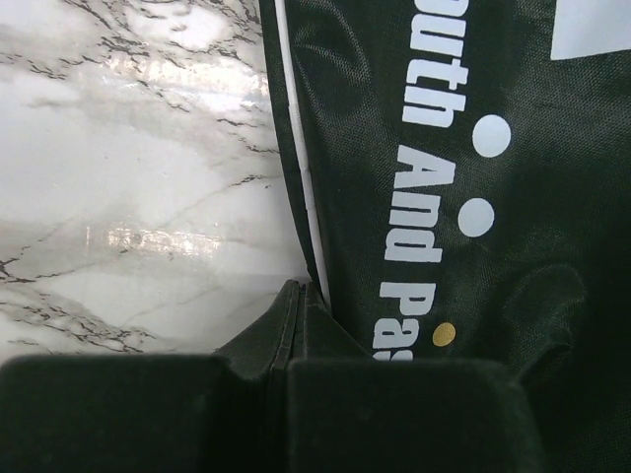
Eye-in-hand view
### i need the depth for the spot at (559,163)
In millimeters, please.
about 140 millimeters

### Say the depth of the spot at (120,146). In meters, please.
about 0.134 meters

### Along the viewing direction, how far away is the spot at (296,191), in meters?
about 0.138 meters

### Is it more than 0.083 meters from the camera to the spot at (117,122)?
yep

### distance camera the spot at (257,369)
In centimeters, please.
about 7.0 centimeters

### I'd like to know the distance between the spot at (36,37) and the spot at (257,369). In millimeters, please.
about 131 millimeters

